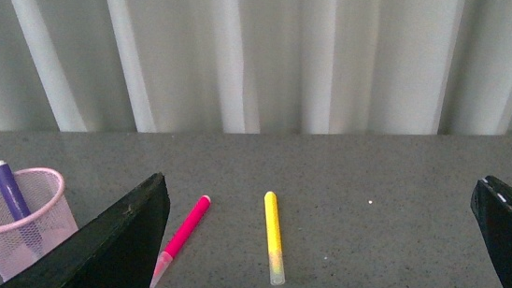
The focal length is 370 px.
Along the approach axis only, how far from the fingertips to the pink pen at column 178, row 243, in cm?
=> 21.5 centimetres.
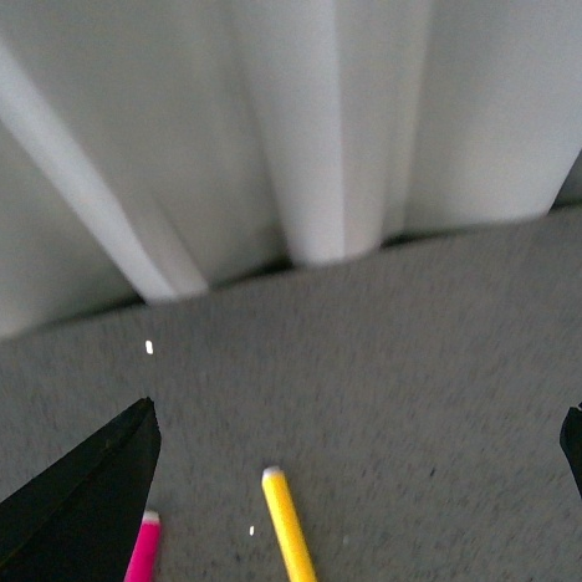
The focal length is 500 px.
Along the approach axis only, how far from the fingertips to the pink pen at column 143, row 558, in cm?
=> 10.1 centimetres.
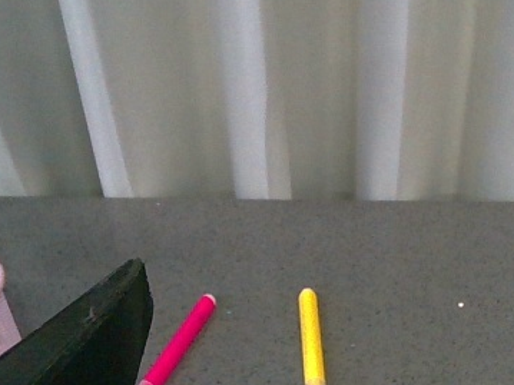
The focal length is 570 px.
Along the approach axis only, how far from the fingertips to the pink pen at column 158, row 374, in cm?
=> 20.8 centimetres.
